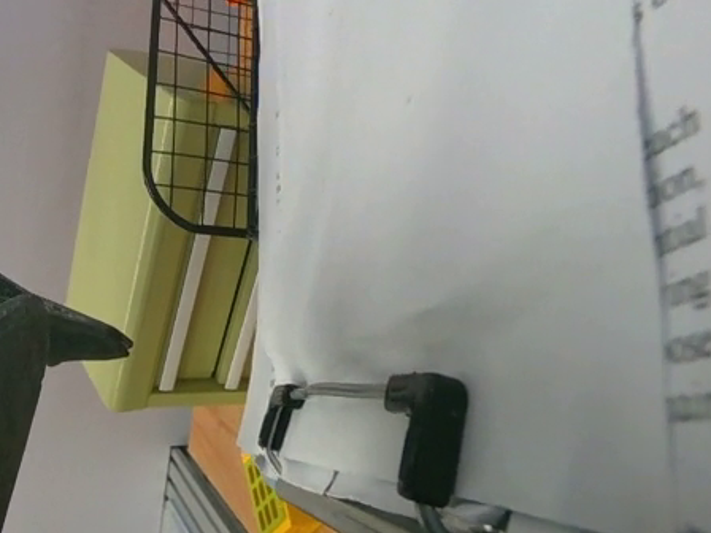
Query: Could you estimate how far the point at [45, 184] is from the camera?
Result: That's 76.9 cm.
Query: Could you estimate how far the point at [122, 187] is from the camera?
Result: That's 52.6 cm.
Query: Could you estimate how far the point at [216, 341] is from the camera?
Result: That's 58.6 cm.
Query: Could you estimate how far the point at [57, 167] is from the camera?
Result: That's 77.2 cm.
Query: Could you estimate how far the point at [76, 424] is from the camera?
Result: That's 85.8 cm.
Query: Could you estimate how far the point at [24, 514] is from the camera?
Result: That's 84.6 cm.
